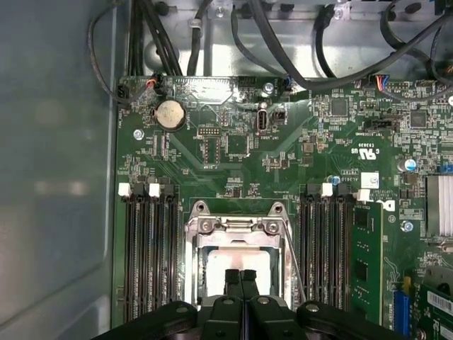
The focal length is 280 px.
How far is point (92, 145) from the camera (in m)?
0.18
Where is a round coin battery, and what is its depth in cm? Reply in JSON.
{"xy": [170, 114], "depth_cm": 20.0}
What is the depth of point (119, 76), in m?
0.21
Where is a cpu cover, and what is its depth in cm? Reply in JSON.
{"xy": [199, 265], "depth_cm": 19.7}
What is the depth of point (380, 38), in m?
0.22
